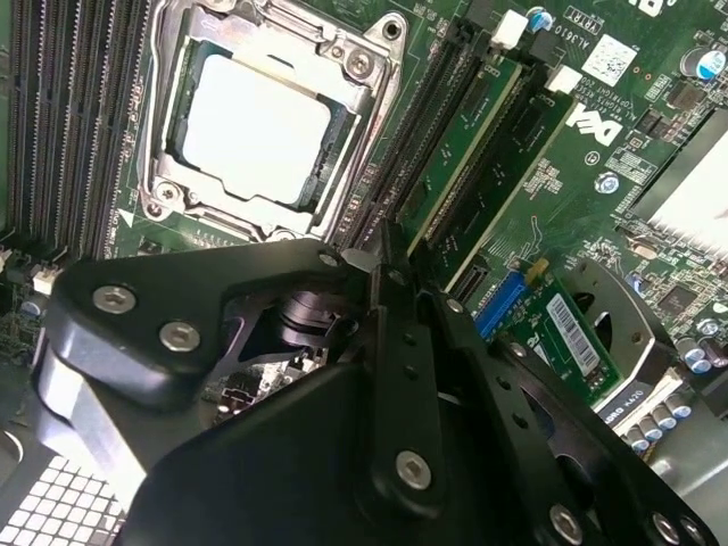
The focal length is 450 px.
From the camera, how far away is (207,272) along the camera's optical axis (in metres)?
0.09

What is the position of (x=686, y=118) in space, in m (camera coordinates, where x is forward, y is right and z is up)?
(0.150, 0.109, 0.051)

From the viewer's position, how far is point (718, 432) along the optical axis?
206mm

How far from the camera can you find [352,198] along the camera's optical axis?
0.552ft

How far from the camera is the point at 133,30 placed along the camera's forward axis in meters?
0.14

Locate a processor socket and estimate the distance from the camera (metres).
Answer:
[256,126], 0.150 metres

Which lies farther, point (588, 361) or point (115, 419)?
point (588, 361)

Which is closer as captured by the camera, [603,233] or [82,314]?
[82,314]

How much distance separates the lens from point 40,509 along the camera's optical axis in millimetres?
182

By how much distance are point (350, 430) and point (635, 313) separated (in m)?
0.10

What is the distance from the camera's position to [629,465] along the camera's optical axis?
0.305 feet

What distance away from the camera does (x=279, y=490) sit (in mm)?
61

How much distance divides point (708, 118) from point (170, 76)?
0.587 feet

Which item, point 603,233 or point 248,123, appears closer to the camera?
point 248,123

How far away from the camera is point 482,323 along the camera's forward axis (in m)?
0.19

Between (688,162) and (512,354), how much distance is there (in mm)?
97

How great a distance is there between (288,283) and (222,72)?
0.08 metres

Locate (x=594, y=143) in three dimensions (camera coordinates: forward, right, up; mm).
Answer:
(156, 81, 44)
